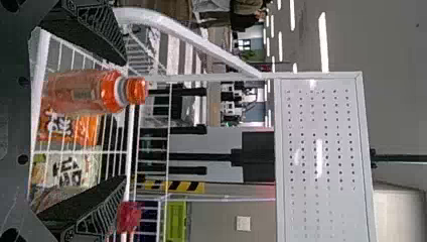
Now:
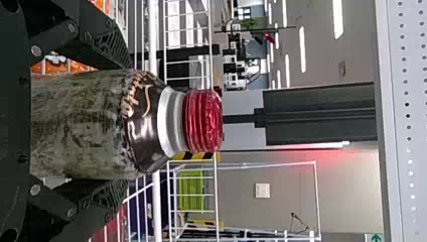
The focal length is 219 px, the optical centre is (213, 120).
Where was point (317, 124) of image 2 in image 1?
hidden
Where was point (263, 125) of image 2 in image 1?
[239, 164]
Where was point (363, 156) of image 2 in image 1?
hidden
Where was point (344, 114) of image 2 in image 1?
hidden
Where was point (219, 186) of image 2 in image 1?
[202, 215]
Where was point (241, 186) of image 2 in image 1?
[223, 217]
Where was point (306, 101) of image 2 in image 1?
hidden
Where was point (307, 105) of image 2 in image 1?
hidden
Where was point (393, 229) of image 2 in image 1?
out of view
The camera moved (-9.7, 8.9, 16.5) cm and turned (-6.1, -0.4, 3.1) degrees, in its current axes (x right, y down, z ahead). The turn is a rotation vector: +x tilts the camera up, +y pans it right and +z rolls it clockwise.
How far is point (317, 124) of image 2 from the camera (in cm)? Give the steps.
Same point in image 1: hidden, so can't triangulate
Estimated depth ≈ 122.6 cm
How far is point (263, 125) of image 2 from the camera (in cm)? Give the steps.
Same point in image 1: (239, 164)
Lens distortion: small
With the camera's turn undone = (239, 164) rotated by (6.1, 0.4, -3.1) degrees = (242, 139)
Shift in x = 242 - 263 = -21 px
Pixels from centre = 242 - 213 = 29 px
Depth = (focal length × move right - pixels from centre × move ahead) / shift = (219 × (-9.7) - 29 × 16.5) / (-21) = (-2124.3 - 478.5) / (-21) = -2602.8 / (-21) = 123.9 cm
